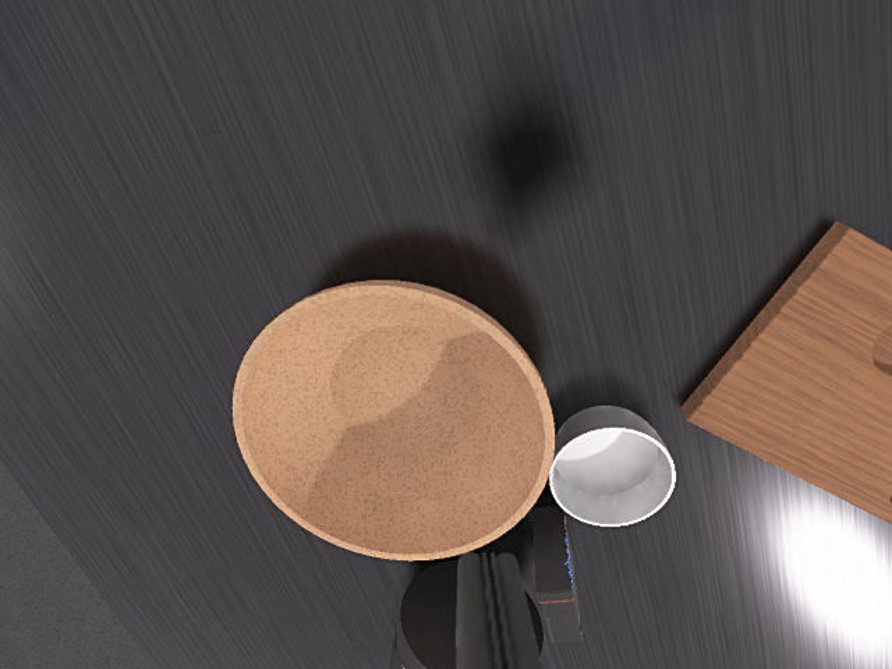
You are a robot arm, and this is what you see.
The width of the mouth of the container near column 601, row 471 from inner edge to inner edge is 5 centimetres.
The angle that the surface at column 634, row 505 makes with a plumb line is 4 deg.
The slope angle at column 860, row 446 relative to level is 0 deg.
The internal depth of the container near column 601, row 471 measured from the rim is 2 centimetres.
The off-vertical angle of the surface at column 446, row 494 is 47 deg.
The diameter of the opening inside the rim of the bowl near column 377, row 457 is 12 centimetres.
